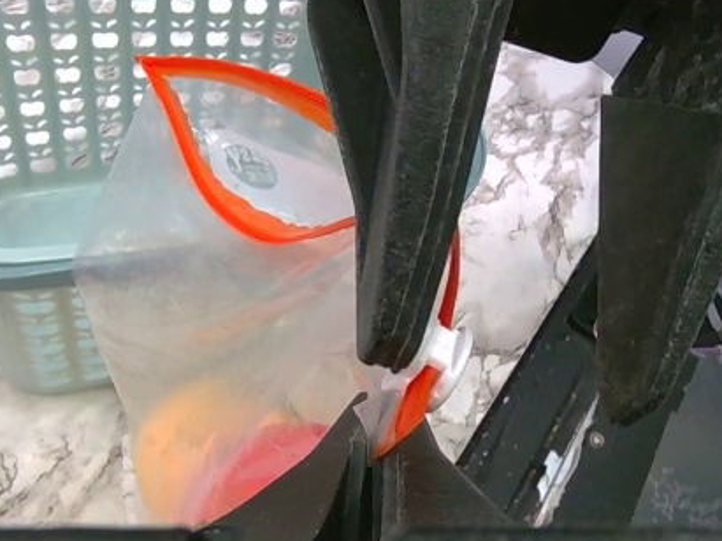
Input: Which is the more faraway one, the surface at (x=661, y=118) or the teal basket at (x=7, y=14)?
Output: The teal basket at (x=7, y=14)
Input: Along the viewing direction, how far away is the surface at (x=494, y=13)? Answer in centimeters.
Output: 8.5 cm
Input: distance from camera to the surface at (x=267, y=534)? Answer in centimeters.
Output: 7.4 cm
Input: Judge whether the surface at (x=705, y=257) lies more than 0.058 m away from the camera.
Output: Yes
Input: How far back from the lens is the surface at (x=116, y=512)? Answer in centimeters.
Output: 38.7 cm
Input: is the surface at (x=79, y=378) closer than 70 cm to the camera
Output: Yes
